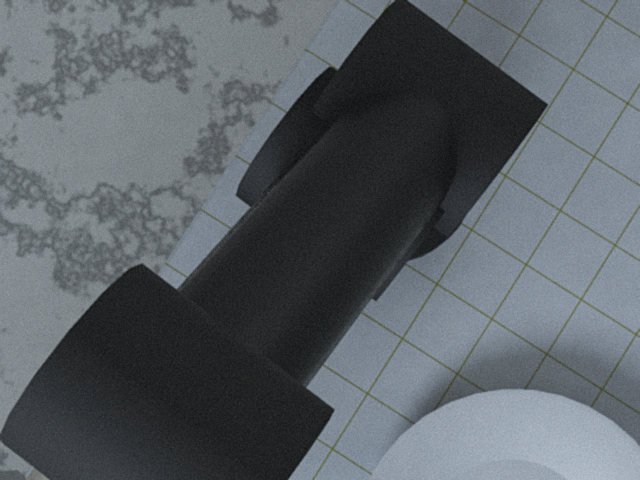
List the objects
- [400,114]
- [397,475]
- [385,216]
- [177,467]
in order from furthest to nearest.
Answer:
[397,475], [400,114], [385,216], [177,467]

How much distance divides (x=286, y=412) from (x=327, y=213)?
0.229 feet

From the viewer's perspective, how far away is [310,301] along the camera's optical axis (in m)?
0.33

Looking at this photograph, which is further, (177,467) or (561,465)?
(561,465)

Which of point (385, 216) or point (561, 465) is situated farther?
point (561, 465)

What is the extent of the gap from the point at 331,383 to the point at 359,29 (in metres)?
0.17

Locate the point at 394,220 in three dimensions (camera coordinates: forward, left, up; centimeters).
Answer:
(35.9, -2.0, 0.5)

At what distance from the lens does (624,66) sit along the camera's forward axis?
2.016 ft

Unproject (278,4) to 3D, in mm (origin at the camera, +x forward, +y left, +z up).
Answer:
(1282, 41, 230)

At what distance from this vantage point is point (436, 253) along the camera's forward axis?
0.61 meters

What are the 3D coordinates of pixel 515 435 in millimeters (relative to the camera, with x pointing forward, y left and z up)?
(591, -88, -88)

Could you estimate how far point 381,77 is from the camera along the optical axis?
393 millimetres

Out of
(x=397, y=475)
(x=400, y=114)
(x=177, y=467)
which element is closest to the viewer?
(x=177, y=467)

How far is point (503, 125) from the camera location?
0.39 metres

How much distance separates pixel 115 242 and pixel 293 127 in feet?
2.89

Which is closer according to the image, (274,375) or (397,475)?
(274,375)

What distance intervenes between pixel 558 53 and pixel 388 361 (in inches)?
6.49

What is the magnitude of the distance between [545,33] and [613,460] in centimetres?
19.9

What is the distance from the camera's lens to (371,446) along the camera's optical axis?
1.969 feet

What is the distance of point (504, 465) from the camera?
0.60 metres

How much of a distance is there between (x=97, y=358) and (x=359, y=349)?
0.33 meters

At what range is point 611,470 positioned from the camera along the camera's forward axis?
58.7cm

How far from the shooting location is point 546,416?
0.59m
